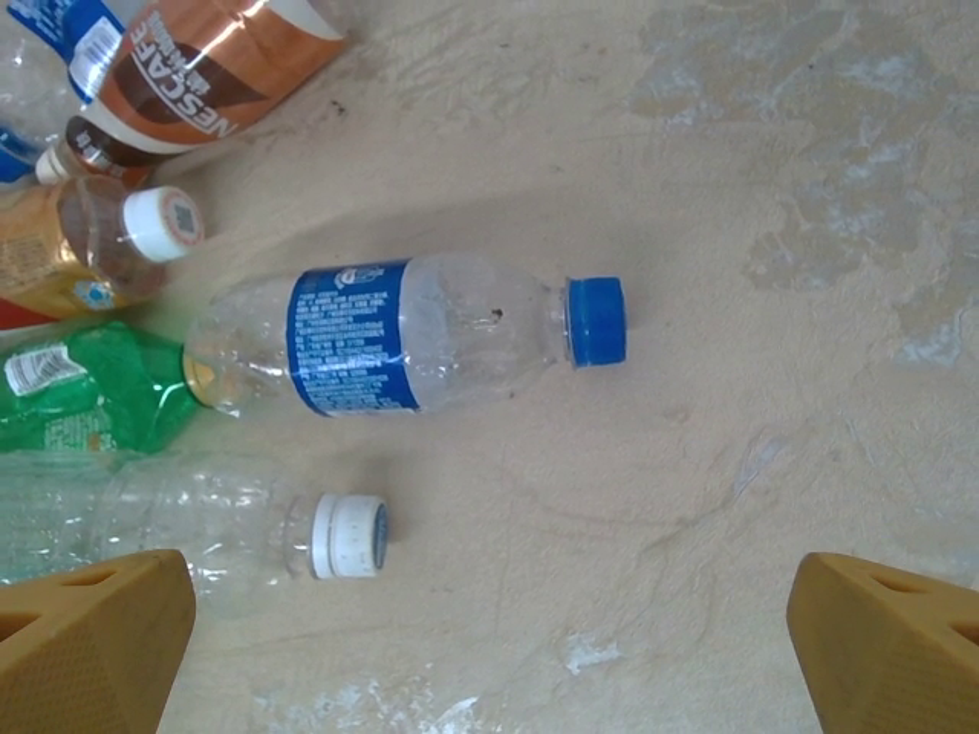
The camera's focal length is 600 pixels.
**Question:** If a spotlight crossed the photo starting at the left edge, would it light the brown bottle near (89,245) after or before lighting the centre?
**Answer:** Before

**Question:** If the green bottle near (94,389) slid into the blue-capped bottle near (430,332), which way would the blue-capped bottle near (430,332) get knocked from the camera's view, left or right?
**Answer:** Right

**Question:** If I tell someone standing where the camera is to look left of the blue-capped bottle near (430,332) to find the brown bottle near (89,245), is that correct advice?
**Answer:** Yes

